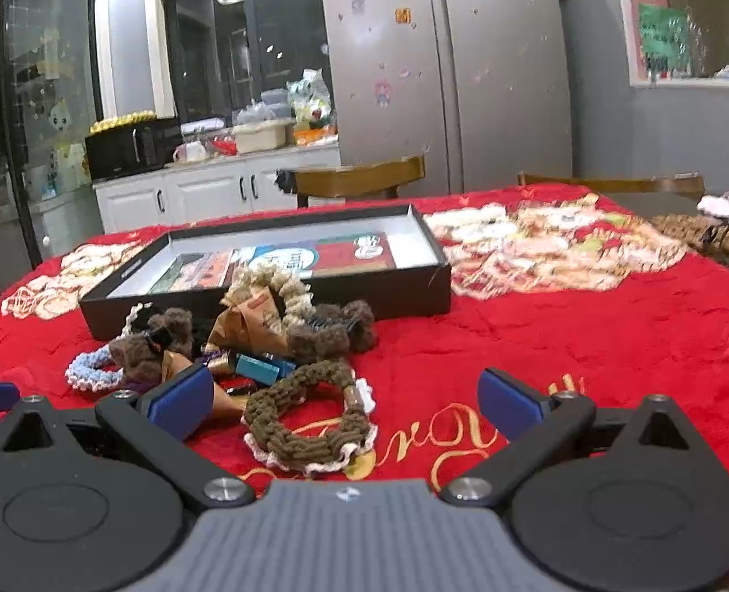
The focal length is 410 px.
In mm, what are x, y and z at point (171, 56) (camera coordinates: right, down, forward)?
(-1158, -1424, 2023)

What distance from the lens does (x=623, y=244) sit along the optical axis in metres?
0.400

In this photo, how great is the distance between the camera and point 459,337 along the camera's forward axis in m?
0.289

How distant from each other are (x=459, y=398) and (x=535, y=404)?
136 millimetres

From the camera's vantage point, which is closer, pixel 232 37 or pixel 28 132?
pixel 28 132

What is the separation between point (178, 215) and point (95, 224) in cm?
64.8

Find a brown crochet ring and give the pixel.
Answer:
(309, 416)

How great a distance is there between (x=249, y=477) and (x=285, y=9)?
243.8 centimetres

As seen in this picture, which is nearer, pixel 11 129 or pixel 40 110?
pixel 11 129

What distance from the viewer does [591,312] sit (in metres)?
0.293

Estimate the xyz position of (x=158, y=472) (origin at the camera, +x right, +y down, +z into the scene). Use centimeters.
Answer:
(-3.5, 3.1, 6.1)

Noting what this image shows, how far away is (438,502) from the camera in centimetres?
5.6

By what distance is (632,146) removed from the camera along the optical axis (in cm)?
112.5

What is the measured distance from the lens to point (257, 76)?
2079 mm

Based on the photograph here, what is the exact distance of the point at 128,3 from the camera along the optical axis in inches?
69.68

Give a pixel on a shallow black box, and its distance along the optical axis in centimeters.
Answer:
(399, 298), 31.5 centimeters

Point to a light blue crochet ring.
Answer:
(90, 368)

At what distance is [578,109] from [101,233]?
2511mm

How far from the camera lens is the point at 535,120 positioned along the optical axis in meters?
1.401

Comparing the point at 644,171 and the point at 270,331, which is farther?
the point at 644,171
